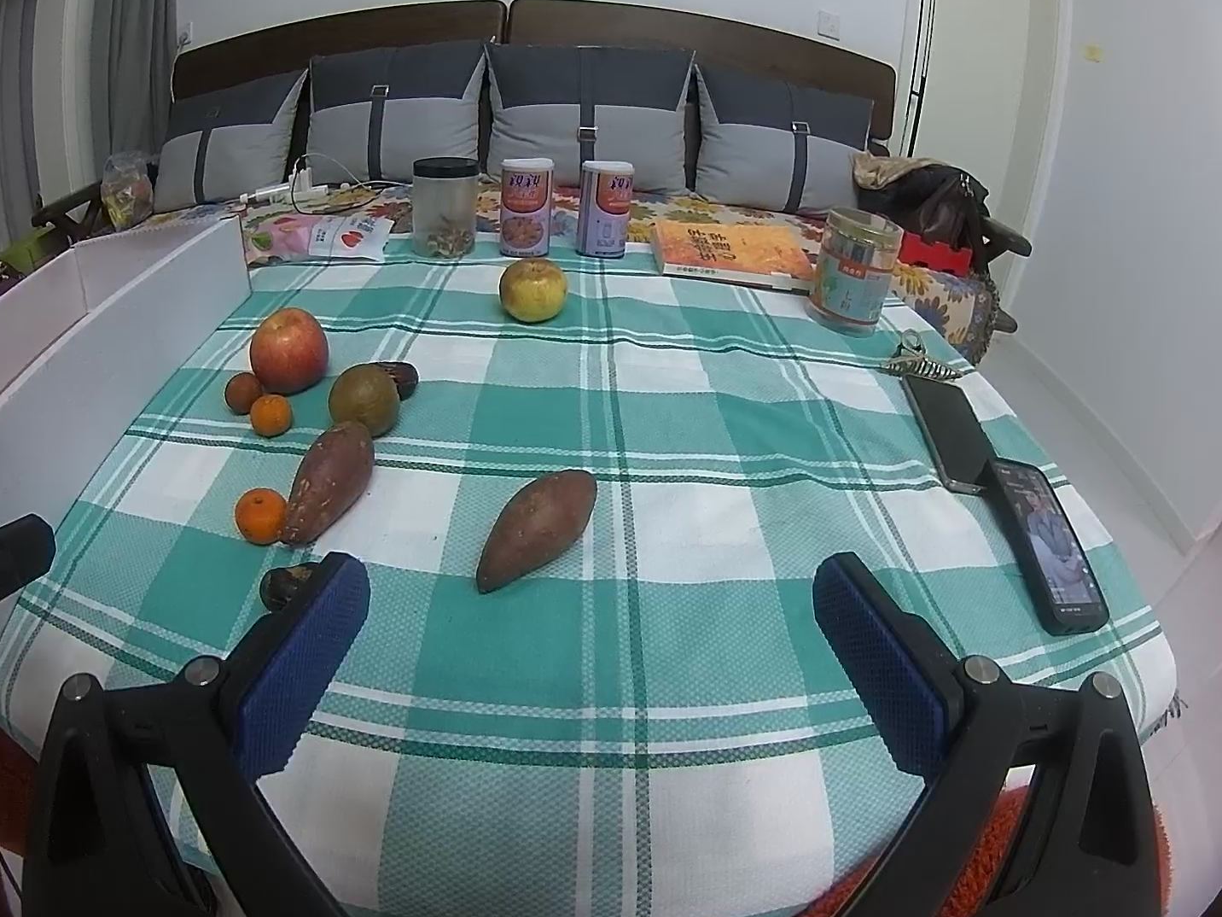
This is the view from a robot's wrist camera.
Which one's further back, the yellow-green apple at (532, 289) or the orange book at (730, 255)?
The orange book, I'd say.
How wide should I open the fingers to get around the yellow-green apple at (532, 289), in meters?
Close to 0.062 m.
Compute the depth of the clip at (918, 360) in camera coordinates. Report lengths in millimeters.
About 452 mm.
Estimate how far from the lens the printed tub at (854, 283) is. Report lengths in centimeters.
Roughly 50.0 cm.
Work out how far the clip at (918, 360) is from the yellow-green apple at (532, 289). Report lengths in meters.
It comes to 0.386 m.
